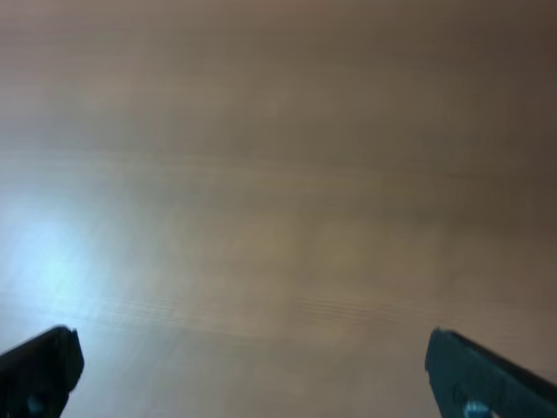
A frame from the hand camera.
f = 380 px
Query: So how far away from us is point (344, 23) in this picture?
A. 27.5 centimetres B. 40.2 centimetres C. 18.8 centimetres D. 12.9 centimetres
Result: B
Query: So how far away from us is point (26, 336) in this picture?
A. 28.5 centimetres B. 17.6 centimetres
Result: A
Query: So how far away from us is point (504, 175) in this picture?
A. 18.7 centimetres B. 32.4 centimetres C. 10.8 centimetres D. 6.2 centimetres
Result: B
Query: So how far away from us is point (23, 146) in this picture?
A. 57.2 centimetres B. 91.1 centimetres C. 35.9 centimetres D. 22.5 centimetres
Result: C
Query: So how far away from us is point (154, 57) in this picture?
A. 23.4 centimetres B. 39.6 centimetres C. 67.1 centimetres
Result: B
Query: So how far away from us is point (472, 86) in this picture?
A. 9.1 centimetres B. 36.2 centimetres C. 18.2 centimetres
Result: B
